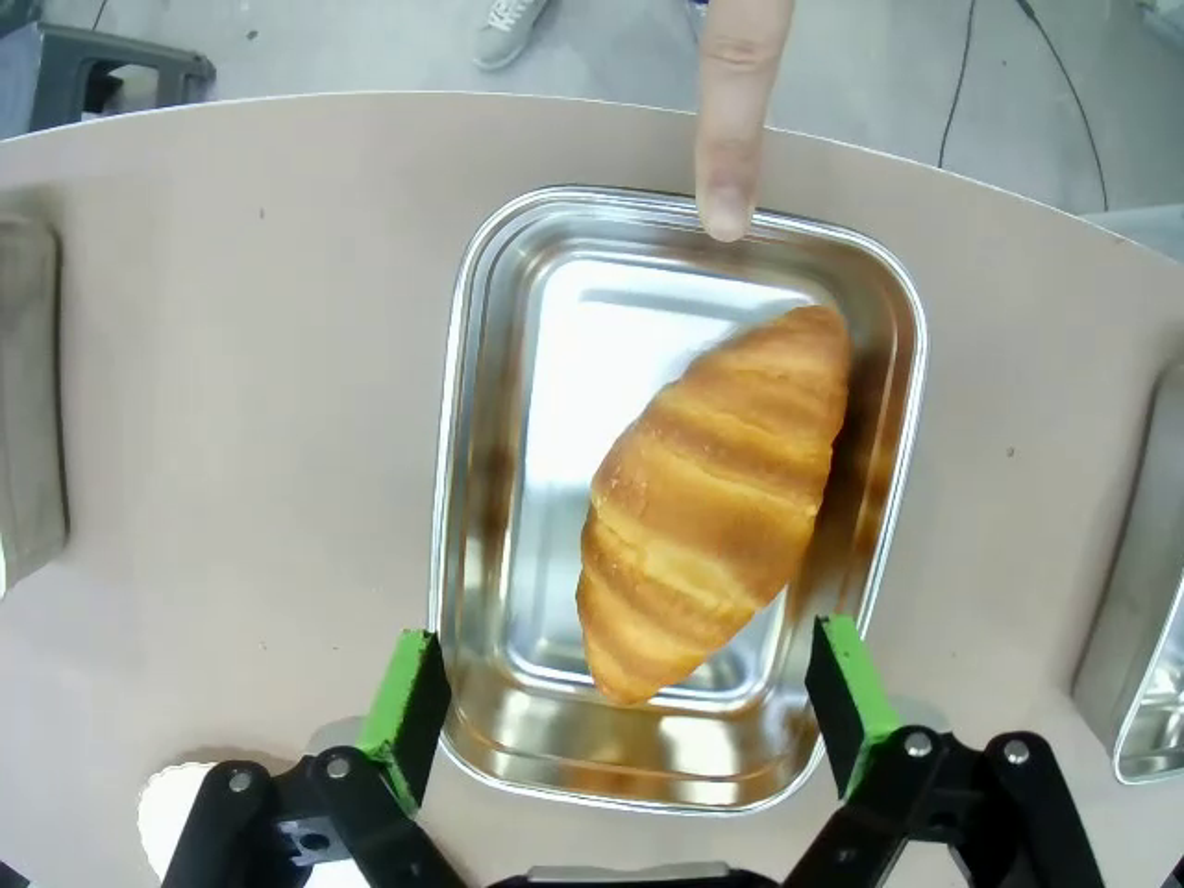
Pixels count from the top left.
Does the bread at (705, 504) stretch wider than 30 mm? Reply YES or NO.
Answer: YES.
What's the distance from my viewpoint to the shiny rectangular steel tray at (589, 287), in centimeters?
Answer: 21.8 cm.
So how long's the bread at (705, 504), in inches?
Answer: 4.6 in.
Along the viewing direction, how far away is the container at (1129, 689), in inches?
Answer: 7.6 in.
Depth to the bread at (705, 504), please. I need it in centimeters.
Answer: 18.7 cm.
